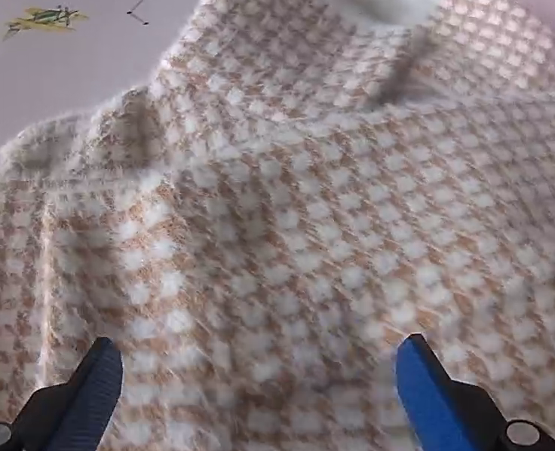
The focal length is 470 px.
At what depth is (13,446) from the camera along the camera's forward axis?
0.212 ft

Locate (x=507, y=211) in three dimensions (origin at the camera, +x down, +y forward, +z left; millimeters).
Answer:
(-5, 161, -88)

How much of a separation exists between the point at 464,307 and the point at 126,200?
124 millimetres

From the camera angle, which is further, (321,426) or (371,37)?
(371,37)

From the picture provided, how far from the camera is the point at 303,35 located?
0.782ft

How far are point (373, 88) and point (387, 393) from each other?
0.509 feet

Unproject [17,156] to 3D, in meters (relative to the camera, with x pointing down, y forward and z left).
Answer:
(-0.032, 0.189, 0.120)

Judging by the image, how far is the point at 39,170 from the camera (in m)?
0.184

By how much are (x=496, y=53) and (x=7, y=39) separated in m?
0.339

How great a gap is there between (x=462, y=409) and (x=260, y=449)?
0.061 meters

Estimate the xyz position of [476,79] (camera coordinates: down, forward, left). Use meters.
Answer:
(-0.085, 0.245, -0.118)

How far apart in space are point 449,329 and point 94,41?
0.908 feet

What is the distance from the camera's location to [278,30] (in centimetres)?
23.1

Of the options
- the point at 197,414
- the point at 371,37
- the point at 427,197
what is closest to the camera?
the point at 197,414

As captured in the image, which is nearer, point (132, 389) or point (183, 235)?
point (132, 389)

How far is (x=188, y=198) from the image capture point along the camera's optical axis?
161 mm

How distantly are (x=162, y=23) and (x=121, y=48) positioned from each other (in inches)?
1.51

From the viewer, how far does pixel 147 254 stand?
15.2 cm

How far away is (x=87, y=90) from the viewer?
249mm

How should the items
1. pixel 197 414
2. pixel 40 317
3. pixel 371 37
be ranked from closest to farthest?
1. pixel 197 414
2. pixel 40 317
3. pixel 371 37

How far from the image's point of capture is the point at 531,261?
0.146 meters

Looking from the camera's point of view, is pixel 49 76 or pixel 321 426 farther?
pixel 49 76

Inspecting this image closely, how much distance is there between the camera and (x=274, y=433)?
12.2cm
